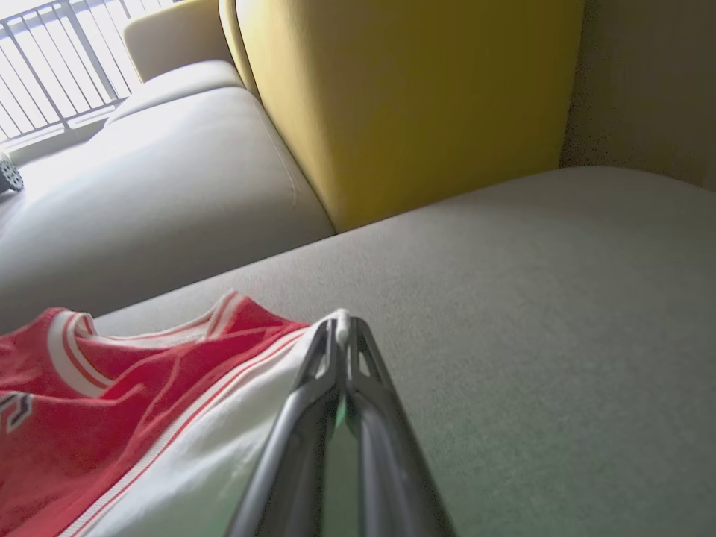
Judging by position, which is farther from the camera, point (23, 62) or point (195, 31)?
point (23, 62)

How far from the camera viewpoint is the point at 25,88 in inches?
103.30

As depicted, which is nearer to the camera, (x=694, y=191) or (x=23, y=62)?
(x=694, y=191)

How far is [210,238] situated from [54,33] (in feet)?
11.07

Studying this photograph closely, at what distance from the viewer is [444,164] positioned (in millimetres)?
437

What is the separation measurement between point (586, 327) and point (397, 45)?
30.2 cm

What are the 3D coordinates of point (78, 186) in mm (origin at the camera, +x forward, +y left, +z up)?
(696, 555, 163)

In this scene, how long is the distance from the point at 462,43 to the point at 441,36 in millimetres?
24

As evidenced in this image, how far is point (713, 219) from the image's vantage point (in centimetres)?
27.2

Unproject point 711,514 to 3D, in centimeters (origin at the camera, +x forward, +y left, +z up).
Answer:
(13.5, -13.0, -9.0)

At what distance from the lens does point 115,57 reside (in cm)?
275.2

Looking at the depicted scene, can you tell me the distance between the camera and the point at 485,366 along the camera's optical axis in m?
0.20

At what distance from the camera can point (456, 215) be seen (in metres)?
0.35

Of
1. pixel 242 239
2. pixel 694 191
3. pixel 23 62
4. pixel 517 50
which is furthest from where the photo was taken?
pixel 23 62

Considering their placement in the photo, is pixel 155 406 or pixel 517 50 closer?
pixel 155 406

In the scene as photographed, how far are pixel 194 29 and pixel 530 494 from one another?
2.58m

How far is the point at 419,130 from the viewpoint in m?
0.41

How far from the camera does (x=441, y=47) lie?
36.5cm

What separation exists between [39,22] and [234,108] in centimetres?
283.9

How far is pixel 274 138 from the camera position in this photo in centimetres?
77.1

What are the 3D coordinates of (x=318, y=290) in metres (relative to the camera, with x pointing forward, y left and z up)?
(0.284, 0.030, -0.017)

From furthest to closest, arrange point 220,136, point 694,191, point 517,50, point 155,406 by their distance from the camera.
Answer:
point 220,136
point 517,50
point 694,191
point 155,406

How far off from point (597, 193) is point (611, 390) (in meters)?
0.22
